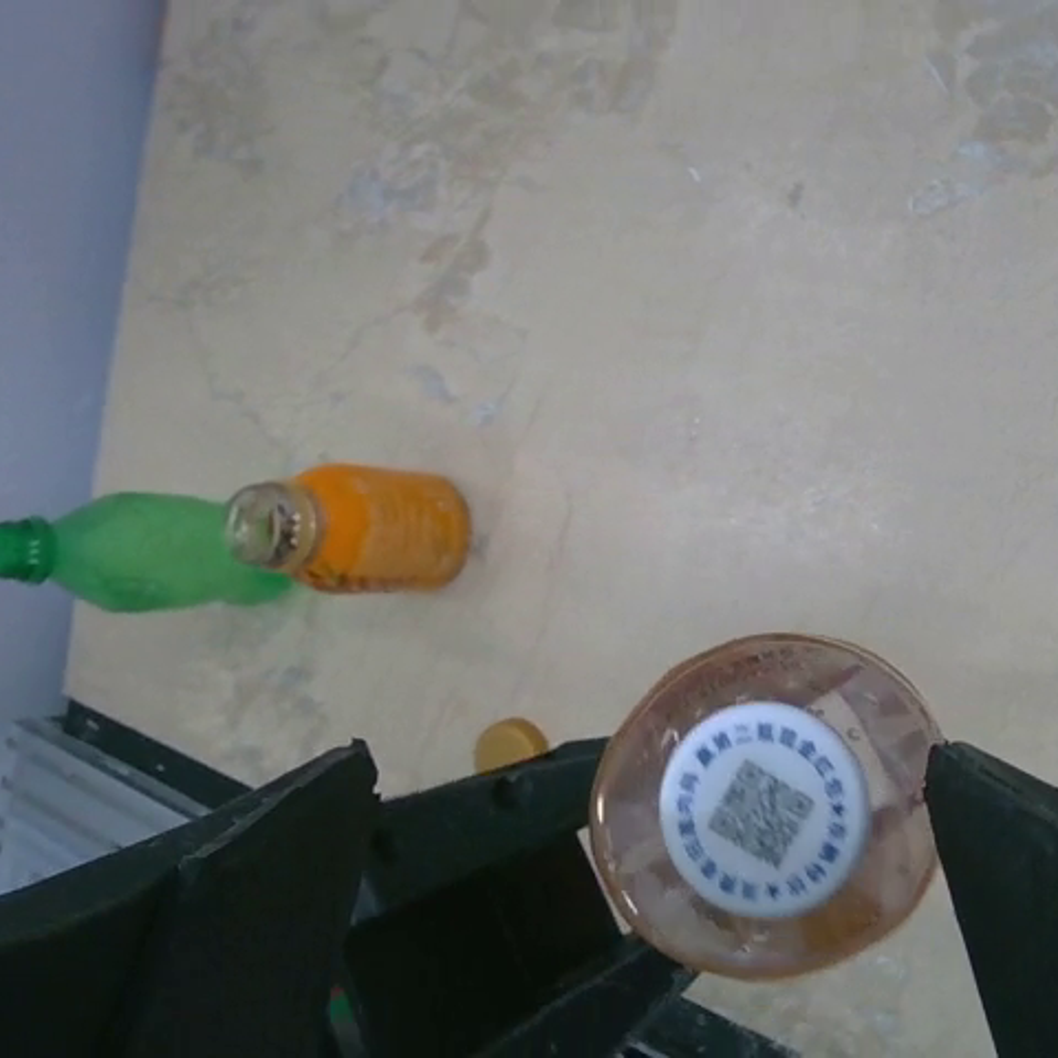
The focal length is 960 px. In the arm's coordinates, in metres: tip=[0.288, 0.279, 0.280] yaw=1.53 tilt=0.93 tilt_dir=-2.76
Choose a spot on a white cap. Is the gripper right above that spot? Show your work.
White cap: pixel (761, 781)
Going straight down, the gripper lands at: (977, 681)
Gap right in the image ~ 0.008 m (as if seen from straight overhead; perspective puts the point's pixel left of the landing spot)
Gap up in the image ~ -0.004 m
Image right, in the arm's axes = (cos(yaw), sin(yaw)) = (cos(1.53), sin(1.53)) = (0.041, 0.999)
Image up, in the arm's axes = (-sin(yaw), cos(yaw)) = (-0.999, 0.041)
Move = gap right * image right + gap up * image up = 0.008 * (0.041, 0.999) + (-0.004) * (-0.999, 0.041) = (0.004, 0.008) m
Target = tip + move = (0.288, 0.279) + (0.004, 0.008) = (0.292, 0.287) m
Distance to move = sqrt(0.004**2 + 0.008**2) = 0.009 m
Lined up (within 0.02 m)? 0.009 < 0.02, so yes
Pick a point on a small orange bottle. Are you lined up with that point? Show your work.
Small orange bottle: pixel (353, 527)
Going straight down, the gripper lands at: (977, 681)
Gap right in the image ~ -0.255 m
Gap up in the image ~ 0.068 m
Image right, in the arm's axes = (cos(yaw), sin(yaw)) = (cos(1.53), sin(1.53)) = (0.041, 0.999)
Image up, in the arm's axes = (-sin(yaw), cos(yaw)) = (-0.999, 0.041)
Move = gap right * image right + gap up * image up = -0.255 * (0.041, 0.999) + 0.068 * (-0.999, 0.041) = (-0.078, -0.252) m
Target = tip + move = (0.288, 0.279) + (-0.078, -0.252) = (0.210, 0.027) m
Distance to move = sqrt((-0.078)**2 + (-0.252)**2) = 0.264 m
Lined up (within 0.02 m)? 0.264 >= 0.02, so no
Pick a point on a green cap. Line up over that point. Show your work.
Green cap: pixel (20, 545)
Going straight down, the gripper lands at: (977, 681)
Gap right in the image ~ -0.389 m
Gap up in the image ~ 0.059 m
Image right, in the arm's axes = (cos(yaw), sin(yaw)) = (cos(1.53), sin(1.53)) = (0.041, 0.999)
Image up, in the arm's axes = (-sin(yaw), cos(yaw)) = (-0.999, 0.041)
Move = gap right * image right + gap up * image up = -0.389 * (0.041, 0.999) + 0.059 * (-0.999, 0.041) = (-0.075, -0.386) m
Target = tip + move = (0.288, 0.279) + (-0.075, -0.386) = (0.213, -0.107) m
Distance to move = sqrt((-0.075)**2 + (-0.386)**2) = 0.393 m
Lined up to begin with (within 0.02 m)? 0.393 >= 0.02, so no
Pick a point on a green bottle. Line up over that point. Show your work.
Green bottle: pixel (137, 556)
Going straight down, the gripper lands at: (977, 681)
Gap right in the image ~ -0.376 m
Gap up in the image ~ 0.057 m
Image right, in the arm's axes = (cos(yaw), sin(yaw)) = (cos(1.53), sin(1.53)) = (0.041, 0.999)
Image up, in the arm's axes = (-sin(yaw), cos(yaw)) = (-0.999, 0.041)
Move = gap right * image right + gap up * image up = -0.376 * (0.041, 0.999) + 0.057 * (-0.999, 0.041) = (-0.072, -0.373) m
Target = tip + move = (0.288, 0.279) + (-0.072, -0.373) = (0.216, -0.094) m
Distance to move = sqrt((-0.072)**2 + (-0.373)**2) = 0.380 m
Lined up to begin with (within 0.02 m)? 0.380 >= 0.02, so no
